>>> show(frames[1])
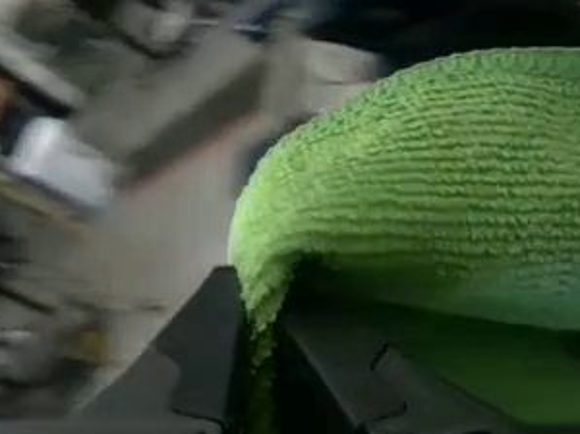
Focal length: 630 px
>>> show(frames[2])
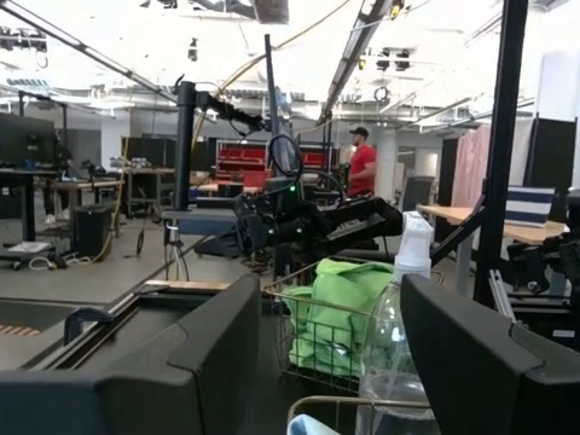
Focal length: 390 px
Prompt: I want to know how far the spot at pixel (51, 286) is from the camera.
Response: About 366cm

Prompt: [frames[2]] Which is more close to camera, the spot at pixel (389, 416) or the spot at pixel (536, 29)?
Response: The spot at pixel (389, 416)

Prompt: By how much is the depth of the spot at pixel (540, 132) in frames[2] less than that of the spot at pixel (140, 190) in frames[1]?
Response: 75cm

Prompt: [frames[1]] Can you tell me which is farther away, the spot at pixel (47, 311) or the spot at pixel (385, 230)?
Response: The spot at pixel (47, 311)

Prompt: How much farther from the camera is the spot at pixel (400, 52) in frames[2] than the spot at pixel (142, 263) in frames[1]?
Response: 194cm

